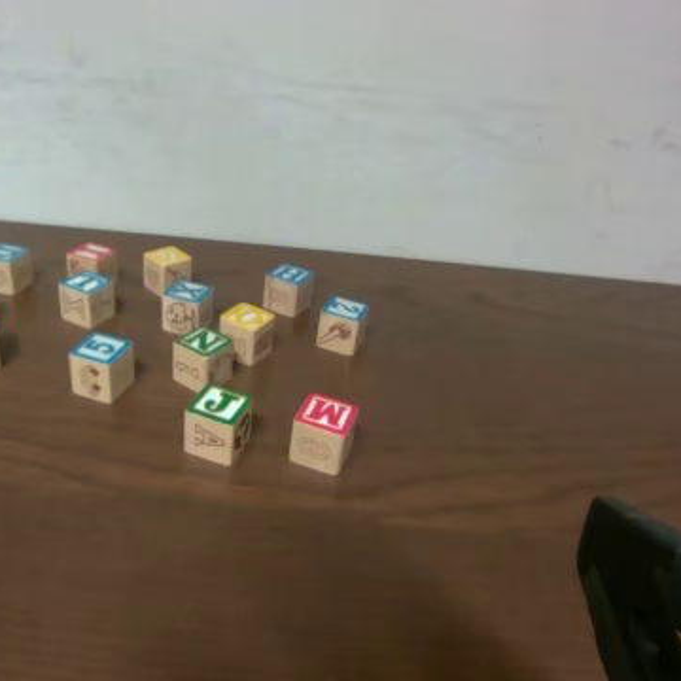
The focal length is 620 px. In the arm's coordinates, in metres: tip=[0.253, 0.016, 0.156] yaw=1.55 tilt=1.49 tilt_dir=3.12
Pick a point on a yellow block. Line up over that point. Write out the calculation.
Yellow block: pixel (244, 314)
Where the gripper would land: below the picture
Offset right in the picture ~ -0.006 m
Offset up in the picture ~ 0.322 m
Picture right, in the arm's axes = (cos(yaw), sin(yaw)) = (cos(1.55), sin(1.55)) = (0.021, 1.000)
Picture up, in the arm's axes = (-sin(yaw), cos(yaw)) = (-1.000, 0.021)
Move = offset right * picture right + offset up * picture up = -0.006 * (0.021, 1.000) + 0.322 * (-1.000, 0.021) = (-0.322, 0.001) m
New position = tip + move = (0.253, 0.016) + (-0.322, 0.001) = (-0.069, 0.017) m
Length of the move = sqrt((-0.322)**2 + 0.001**2) = 0.322 m
Already lined up (within 0.02 m)? 0.322 >= 0.02, so no
